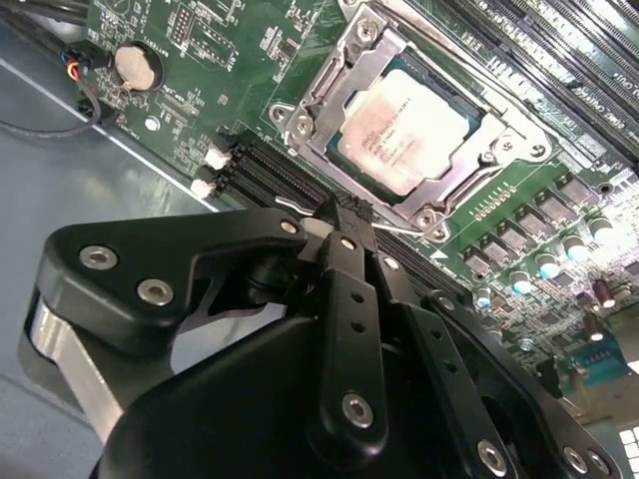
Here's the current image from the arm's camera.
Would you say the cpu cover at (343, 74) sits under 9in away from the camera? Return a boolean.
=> True
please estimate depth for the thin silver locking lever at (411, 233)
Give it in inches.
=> Around 7.5in
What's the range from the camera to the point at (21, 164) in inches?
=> Around 6.6in
